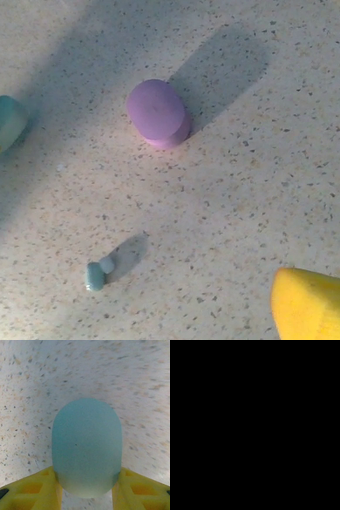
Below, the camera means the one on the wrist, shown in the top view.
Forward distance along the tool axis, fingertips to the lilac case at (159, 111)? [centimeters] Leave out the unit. 18.2
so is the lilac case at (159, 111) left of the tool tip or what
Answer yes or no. no
